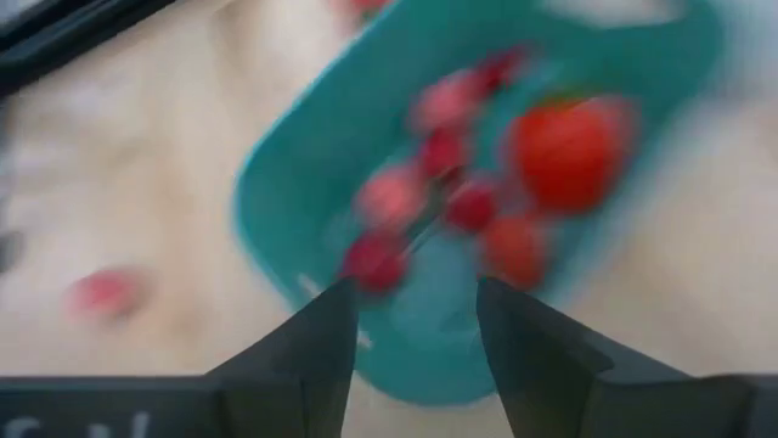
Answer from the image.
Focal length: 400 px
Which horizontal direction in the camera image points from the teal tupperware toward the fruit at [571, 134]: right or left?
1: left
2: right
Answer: 2: right
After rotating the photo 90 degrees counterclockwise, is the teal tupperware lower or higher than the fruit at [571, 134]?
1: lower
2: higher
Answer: 1: lower
